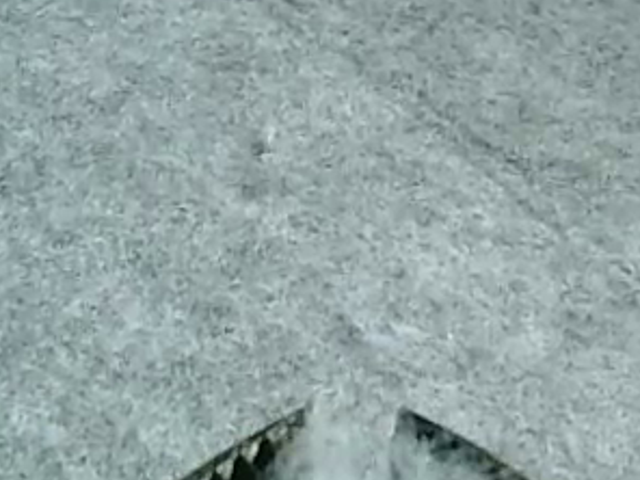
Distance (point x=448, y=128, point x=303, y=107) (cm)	3.6
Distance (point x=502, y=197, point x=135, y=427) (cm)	9.8
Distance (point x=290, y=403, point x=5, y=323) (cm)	6.1
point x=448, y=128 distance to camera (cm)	23.9
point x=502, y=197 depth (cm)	22.7
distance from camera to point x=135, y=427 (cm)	19.2
